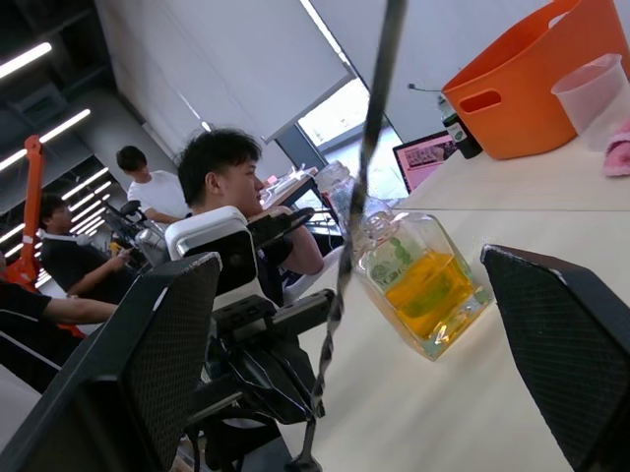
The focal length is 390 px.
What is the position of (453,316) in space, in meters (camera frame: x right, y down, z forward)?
(0.131, 0.080, 0.366)

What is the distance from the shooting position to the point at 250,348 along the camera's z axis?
8.39 inches

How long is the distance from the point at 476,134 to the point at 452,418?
0.47 metres

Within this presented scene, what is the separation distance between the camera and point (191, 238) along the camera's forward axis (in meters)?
0.22

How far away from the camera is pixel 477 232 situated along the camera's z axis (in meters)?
0.50

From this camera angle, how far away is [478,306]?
37.4cm

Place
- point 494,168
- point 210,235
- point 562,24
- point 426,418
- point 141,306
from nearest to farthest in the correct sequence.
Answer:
1. point 141,306
2. point 210,235
3. point 426,418
4. point 562,24
5. point 494,168

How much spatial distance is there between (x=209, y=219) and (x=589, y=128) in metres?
0.48

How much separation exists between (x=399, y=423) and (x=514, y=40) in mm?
677

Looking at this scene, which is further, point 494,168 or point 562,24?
point 494,168

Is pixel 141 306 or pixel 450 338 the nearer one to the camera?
pixel 141 306

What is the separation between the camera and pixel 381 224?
0.37 meters

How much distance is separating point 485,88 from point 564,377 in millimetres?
561

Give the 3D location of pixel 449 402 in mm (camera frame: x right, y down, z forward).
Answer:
(110, 140, 313)

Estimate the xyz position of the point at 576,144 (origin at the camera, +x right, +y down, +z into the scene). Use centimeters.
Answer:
(35.7, -11.9, 52.2)

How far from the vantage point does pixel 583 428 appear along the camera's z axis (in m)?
0.07

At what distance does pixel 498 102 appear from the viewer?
567 mm

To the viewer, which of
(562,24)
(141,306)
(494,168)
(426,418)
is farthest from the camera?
(494,168)

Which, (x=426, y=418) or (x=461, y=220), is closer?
(x=426, y=418)

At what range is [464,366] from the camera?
0.34m

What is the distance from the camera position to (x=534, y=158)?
1.851 ft

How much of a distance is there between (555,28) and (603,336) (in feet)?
1.94

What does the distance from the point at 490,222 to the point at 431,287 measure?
193 millimetres
